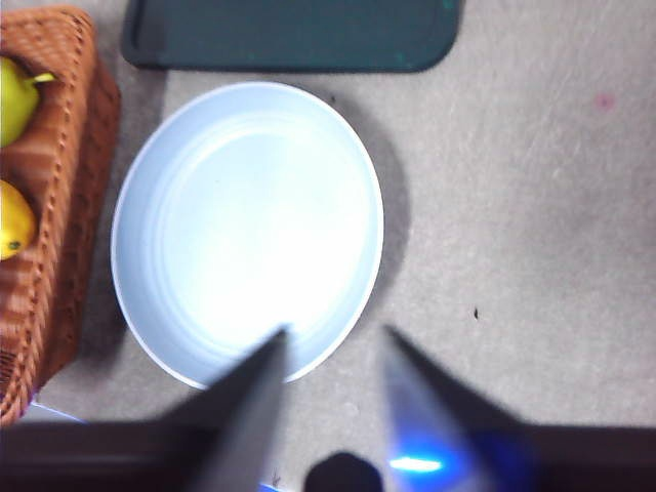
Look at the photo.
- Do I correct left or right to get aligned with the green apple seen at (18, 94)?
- Left.
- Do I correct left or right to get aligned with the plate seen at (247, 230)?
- Left.
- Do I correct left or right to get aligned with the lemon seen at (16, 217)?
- Left.
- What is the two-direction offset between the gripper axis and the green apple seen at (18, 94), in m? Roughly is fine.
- Left 0.25 metres and up 0.05 metres.
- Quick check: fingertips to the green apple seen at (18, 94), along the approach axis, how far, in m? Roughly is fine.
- 0.27 metres.
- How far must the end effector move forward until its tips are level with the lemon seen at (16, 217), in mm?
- 240 millimetres.
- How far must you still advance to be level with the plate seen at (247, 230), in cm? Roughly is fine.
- 20 centimetres.
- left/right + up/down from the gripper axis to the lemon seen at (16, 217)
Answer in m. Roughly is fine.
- Left 0.25 metres and down 0.04 metres.
